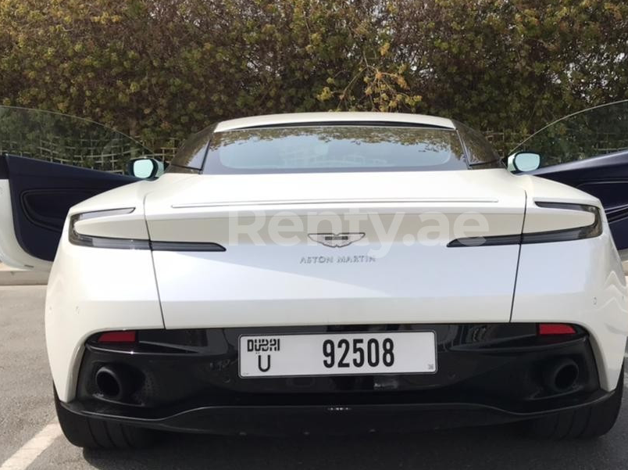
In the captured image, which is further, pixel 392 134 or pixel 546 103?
pixel 546 103

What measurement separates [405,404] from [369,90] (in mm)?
8190

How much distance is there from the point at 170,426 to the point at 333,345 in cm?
59

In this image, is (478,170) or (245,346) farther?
(478,170)

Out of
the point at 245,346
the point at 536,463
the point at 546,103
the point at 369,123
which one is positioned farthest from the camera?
the point at 546,103

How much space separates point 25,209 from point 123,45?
7381mm

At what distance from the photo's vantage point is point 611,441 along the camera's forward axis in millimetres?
3329

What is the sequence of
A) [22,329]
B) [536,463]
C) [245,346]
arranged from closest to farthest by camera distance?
[245,346] < [536,463] < [22,329]

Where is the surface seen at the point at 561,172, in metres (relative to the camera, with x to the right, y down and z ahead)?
(1.27, -0.32, 4.08)

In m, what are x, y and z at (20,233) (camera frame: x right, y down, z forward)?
(-1.37, -0.01, 3.87)

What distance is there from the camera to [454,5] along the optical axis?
1034 centimetres

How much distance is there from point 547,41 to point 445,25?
1.36 meters

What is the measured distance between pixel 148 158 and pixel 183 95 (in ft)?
23.7

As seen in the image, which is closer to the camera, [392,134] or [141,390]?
[141,390]

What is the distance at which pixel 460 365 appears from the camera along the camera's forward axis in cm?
249

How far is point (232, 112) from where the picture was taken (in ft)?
36.1

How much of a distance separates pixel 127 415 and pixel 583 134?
2.90 metres

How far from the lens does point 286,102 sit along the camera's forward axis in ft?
35.9

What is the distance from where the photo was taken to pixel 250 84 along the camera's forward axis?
11064 millimetres

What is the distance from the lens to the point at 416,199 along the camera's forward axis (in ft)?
8.43

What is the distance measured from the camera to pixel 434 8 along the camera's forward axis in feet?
34.6

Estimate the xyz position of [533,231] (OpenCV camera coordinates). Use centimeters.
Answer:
(70, -1, 254)

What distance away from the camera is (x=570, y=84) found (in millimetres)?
10705
